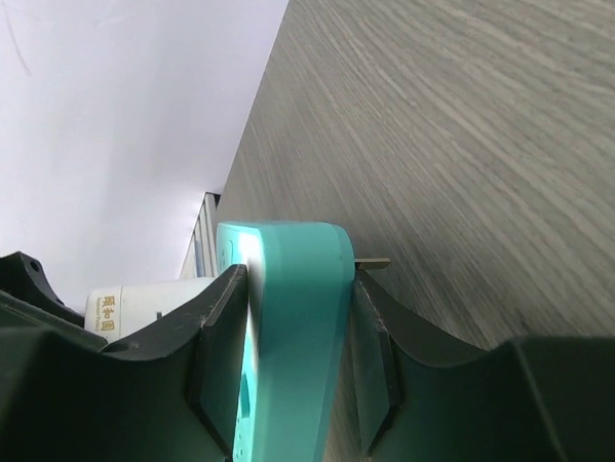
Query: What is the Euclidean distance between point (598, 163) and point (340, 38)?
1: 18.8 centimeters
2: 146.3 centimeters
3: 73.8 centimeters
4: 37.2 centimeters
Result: 1
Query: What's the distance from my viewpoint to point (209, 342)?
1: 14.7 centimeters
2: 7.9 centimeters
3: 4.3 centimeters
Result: 2
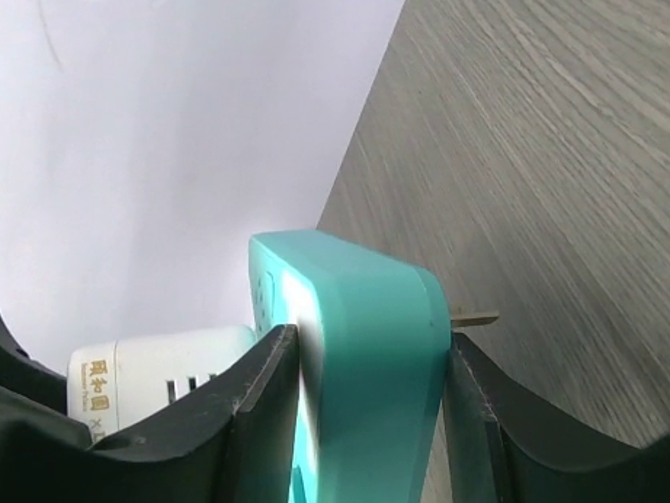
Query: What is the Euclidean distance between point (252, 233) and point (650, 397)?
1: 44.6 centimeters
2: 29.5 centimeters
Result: 1
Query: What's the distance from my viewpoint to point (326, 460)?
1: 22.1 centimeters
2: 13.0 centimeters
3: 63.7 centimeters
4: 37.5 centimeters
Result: 2
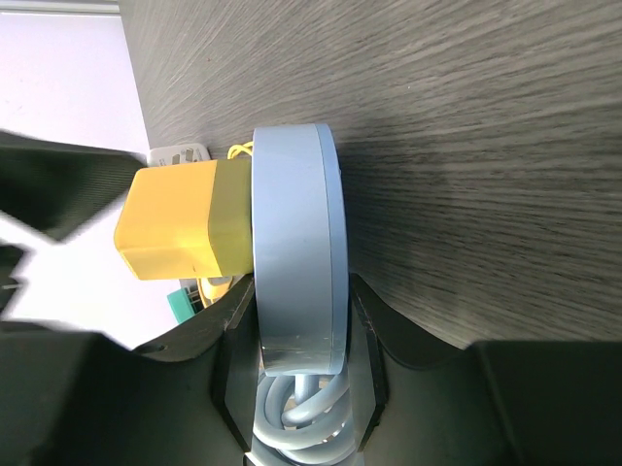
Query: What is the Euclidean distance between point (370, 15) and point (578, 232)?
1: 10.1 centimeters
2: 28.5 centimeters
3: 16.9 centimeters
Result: 1
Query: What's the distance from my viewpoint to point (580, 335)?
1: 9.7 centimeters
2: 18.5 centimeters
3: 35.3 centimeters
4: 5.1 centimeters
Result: 1
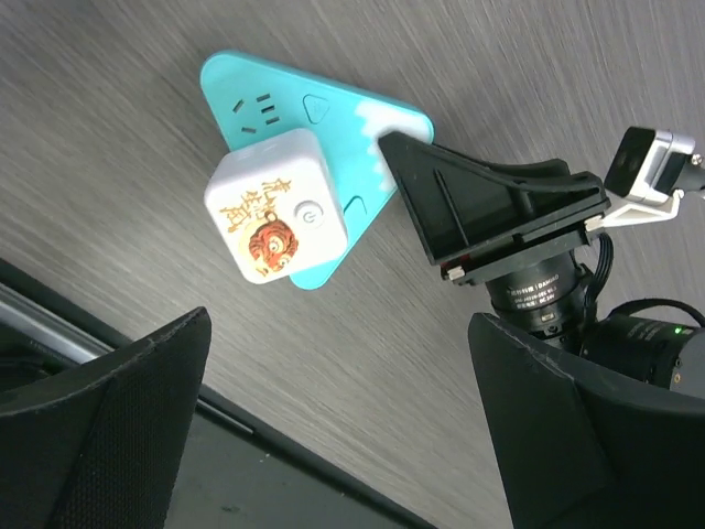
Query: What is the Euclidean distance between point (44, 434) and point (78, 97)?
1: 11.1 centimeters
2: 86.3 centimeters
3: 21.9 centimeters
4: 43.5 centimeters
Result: 3
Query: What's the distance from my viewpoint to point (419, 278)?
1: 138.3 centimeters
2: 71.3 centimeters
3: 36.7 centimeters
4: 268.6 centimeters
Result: 3
